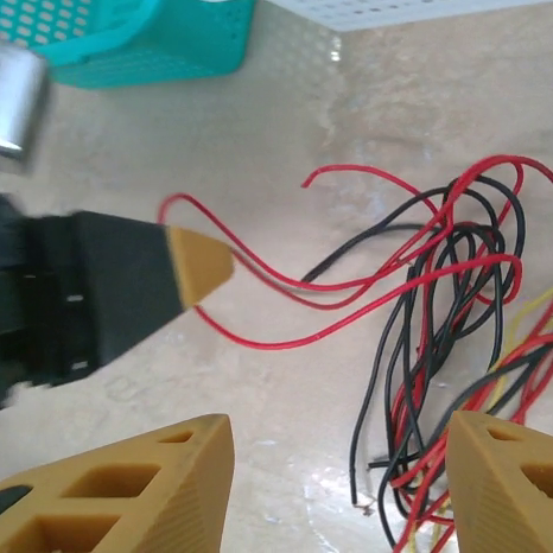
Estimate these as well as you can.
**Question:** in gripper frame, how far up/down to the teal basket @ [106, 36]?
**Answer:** 7.0 centimeters up.

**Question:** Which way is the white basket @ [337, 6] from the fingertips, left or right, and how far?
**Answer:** 0.3 centimeters to the left.

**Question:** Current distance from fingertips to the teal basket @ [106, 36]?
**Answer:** 27.0 centimeters.

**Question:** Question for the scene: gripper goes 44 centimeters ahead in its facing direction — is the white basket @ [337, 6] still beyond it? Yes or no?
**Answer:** No.

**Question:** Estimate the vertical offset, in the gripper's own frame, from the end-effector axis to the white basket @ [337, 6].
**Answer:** 8.5 centimeters up.

